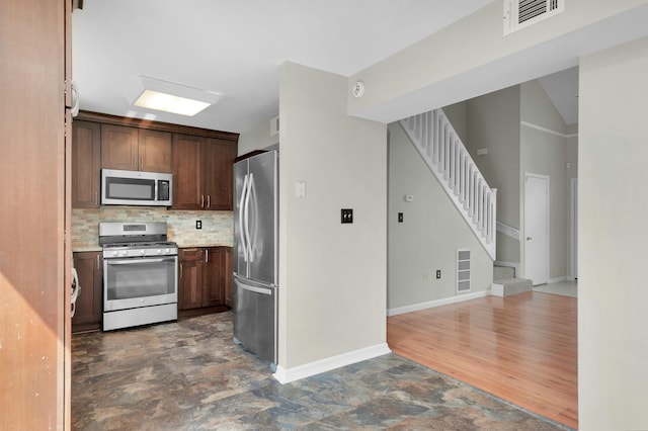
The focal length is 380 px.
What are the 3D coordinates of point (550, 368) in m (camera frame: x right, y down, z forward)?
(1.85, 1.25, 3.08)

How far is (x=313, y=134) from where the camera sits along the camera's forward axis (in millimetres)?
3062

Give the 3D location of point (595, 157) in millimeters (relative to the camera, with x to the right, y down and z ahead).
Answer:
(1435, -307, 1993)

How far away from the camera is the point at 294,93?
298 cm

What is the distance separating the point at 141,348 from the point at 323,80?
3009 millimetres

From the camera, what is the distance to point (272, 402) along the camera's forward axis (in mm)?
2549

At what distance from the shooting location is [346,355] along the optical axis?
322 centimetres

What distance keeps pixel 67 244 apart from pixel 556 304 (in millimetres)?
5908

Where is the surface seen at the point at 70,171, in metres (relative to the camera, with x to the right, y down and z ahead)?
(-1.14, -0.20, 1.69)

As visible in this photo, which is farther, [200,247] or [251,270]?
[200,247]

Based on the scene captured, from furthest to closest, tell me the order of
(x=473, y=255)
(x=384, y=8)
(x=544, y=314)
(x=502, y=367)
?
(x=473, y=255) > (x=544, y=314) > (x=502, y=367) > (x=384, y=8)

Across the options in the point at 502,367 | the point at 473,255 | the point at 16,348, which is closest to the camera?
the point at 16,348

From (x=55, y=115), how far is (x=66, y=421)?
1306mm

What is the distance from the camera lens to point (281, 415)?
2.38 m

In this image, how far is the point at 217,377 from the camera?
9.64 feet

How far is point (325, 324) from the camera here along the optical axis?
312 cm

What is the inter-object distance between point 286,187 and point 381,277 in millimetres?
1273

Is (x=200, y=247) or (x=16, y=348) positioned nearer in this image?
(x=16, y=348)

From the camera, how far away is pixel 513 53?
2049 millimetres

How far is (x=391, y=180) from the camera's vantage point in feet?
15.5

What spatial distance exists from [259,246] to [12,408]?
6.38ft

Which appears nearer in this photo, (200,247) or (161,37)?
(161,37)

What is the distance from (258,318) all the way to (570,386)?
2.44 metres
